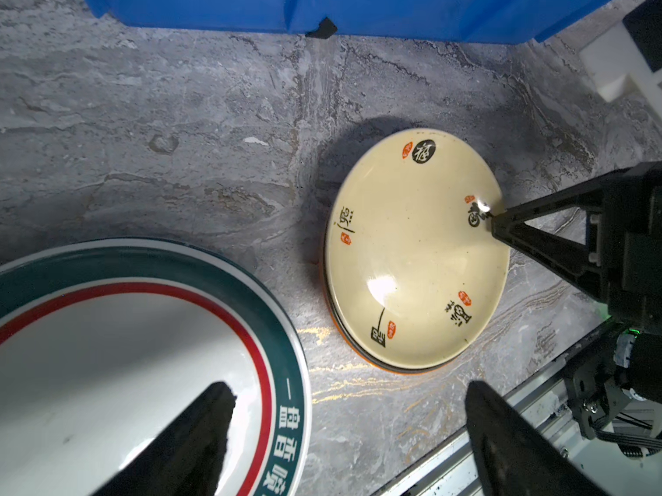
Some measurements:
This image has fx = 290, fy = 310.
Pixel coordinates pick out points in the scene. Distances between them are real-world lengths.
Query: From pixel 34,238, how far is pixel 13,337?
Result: From pixel 34,238 to pixel 13,337 it is 1.8 in.
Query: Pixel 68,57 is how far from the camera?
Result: The distance from the camera to pixel 68,57 is 6.2 in.
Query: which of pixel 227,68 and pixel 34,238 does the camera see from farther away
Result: Comparing pixel 34,238 and pixel 227,68, the more distant object is pixel 227,68.
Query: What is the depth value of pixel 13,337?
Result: Pixel 13,337 appears at a camera distance of 5.6 in.
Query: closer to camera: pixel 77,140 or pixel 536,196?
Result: Of pixel 536,196 and pixel 77,140, the one nearer the lens is pixel 77,140.
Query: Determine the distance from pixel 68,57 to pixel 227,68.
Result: Between pixel 68,57 and pixel 227,68, the distance is 3.1 in.
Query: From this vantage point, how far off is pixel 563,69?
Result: Looking through the camera, pixel 563,69 is about 11.6 in away.
